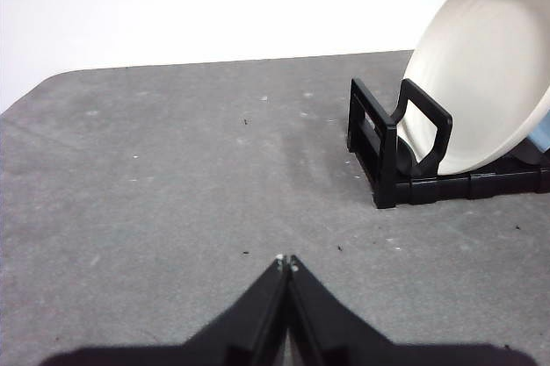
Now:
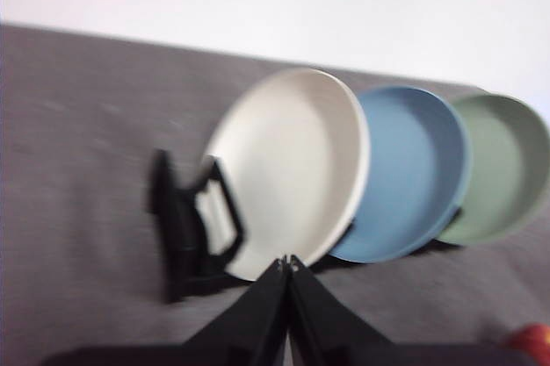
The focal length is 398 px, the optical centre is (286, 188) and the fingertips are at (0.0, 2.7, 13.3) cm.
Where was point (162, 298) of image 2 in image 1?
[373, 205]
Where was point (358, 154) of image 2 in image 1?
out of view
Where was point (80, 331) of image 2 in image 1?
[303, 222]
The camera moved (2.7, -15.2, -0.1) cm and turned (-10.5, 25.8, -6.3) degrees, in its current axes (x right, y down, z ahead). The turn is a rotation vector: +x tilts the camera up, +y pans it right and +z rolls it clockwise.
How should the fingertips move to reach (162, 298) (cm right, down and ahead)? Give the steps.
In image 1: (373, 205)
Lens distortion: small
Corrected for the turn = (373, 205) rotated by (10.5, -25.8, 6.3) degrees = (192, 130)
Parallax in y = 130 - 298 = -168 px
Pixels from centre = 130 - 188 = -58 px
Depth = (focal length × move down - pixels from centre × move ahead) / parallax = (398 × (-15.2) - (-58) × (-0.1)) / (-168) = (-6049.6 - 5.8) / (-168) = -6055.4 / (-168) = 36.0 cm
Right of the camera = (x - centre x) × depth / focal length = (162 - 286) × 36.0 / 398 = -11.2 cm
Down from the camera = (y - centre y) × depth / focal length = (298 - 188) × 36.0 / 398 = 9.9 cm
Offset = (right, down, depth) - fingertips = (-11.2, 9.9, 36.0) - (0.0, 2.7, 13.3) = (-11.2, 7.2, 22.7) cm
Between the fingers? no
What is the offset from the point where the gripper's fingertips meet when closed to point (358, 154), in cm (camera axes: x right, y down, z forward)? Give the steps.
In image 1: out of view, so can't triangulate
Depth ≈ 32.0 cm
Right of the camera = (x - centre x) × depth / focal length = (358 - 286) × 32.0 / 398 = 5.8 cm
Down from the camera = (y - centre y) × depth / focal length = (154 - 188) × 32.0 / 398 = -2.7 cm
Offset = (right, down, depth) - fingertips = (5.8, -2.7, 32.0) - (0.0, 2.7, 13.3) = (5.8, -5.4, 18.7) cm
Between the fingers? no
